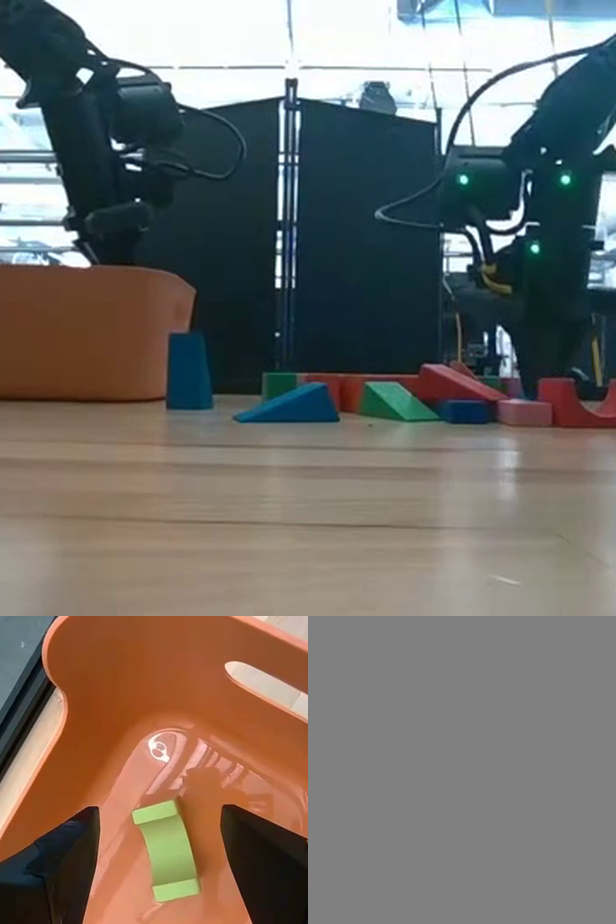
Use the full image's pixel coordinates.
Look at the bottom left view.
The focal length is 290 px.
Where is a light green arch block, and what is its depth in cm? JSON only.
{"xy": [166, 850], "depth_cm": 19.1}
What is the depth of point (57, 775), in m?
0.17
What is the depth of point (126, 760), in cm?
21.6
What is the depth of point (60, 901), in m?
0.07
